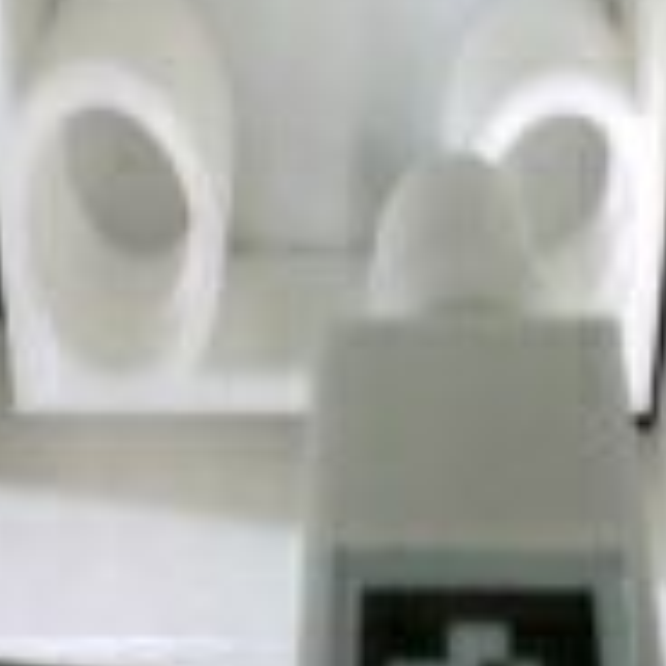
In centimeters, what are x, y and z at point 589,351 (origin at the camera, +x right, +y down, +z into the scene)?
(2.2, 0.1, 9.6)

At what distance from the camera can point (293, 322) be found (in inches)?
7.91

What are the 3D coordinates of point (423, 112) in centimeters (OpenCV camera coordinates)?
(1.6, -2.2, 20.5)

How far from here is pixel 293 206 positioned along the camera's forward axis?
211mm

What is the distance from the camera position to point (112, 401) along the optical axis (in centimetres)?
19.5

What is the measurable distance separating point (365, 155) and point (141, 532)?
5.5 cm

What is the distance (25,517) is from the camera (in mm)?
200

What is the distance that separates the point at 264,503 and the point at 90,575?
0.102 feet

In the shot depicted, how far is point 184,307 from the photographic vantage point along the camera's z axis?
193 mm

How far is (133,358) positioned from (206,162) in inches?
0.99

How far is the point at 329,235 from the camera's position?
0.697 ft

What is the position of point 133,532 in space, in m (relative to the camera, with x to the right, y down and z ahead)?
(-0.035, 0.020, 0.201)

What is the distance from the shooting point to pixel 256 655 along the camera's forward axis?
208 mm

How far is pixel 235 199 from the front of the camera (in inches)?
8.32

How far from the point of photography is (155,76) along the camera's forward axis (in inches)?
7.19
